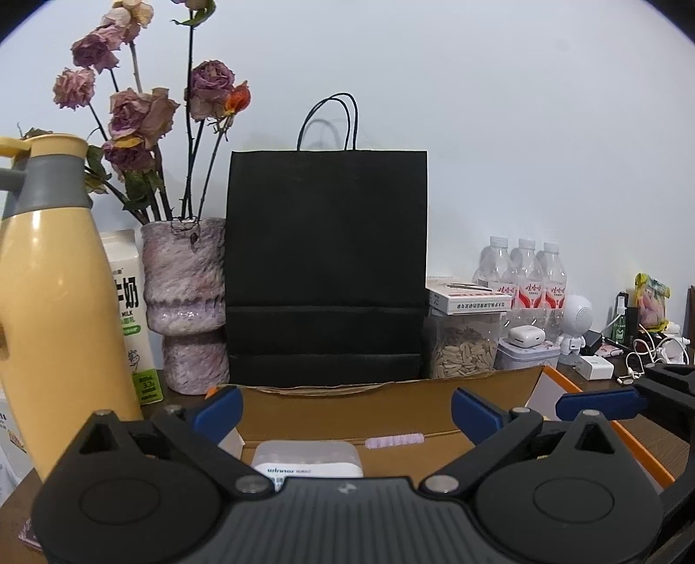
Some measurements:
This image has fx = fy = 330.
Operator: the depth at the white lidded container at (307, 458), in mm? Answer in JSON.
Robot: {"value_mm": 166}
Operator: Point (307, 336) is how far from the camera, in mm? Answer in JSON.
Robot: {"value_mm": 402}
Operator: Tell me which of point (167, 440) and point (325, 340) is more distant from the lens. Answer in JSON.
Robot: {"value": "point (325, 340)"}
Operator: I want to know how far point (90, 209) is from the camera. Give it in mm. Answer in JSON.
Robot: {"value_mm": 203}
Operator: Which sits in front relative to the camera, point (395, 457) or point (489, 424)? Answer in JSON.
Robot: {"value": "point (489, 424)"}
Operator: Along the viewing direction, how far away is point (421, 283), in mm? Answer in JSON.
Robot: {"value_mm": 394}
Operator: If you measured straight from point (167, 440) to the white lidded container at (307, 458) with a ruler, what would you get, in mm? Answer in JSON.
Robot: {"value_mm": 104}
